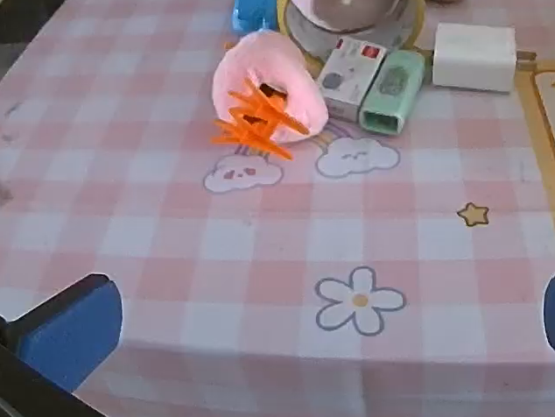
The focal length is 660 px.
Query: Would the white charger get closer to the centre if the camera's view shifted right?
A: no B: yes
Result: B
Query: If the arm must stay on the far side of the pink plush from the white charger, which side of the pink plush should it be on, left or right?
A: right B: left
Result: B
